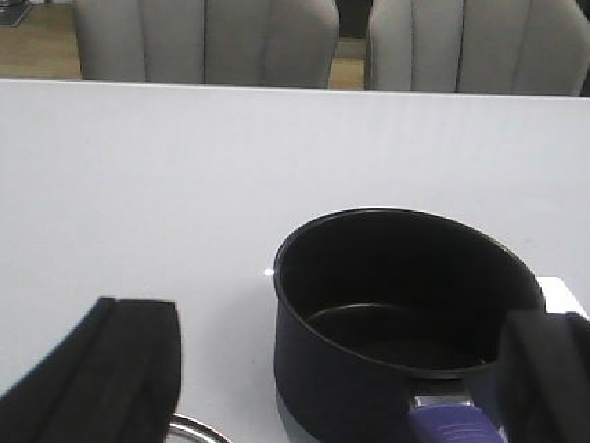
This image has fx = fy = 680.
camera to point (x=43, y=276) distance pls ~0.541 metres
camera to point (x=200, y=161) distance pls ~0.723 metres
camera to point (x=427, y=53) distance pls ~1.275 metres
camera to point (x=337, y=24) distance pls ~1.176 metres
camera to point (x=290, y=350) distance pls ~0.408 metres
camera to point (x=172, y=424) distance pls ~0.416 metres
